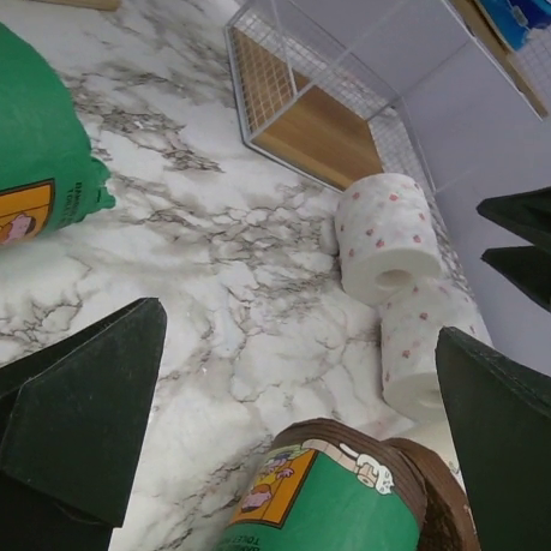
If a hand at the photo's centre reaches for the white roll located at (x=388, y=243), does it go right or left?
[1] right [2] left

1

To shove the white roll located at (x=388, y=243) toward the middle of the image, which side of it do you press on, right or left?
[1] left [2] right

2

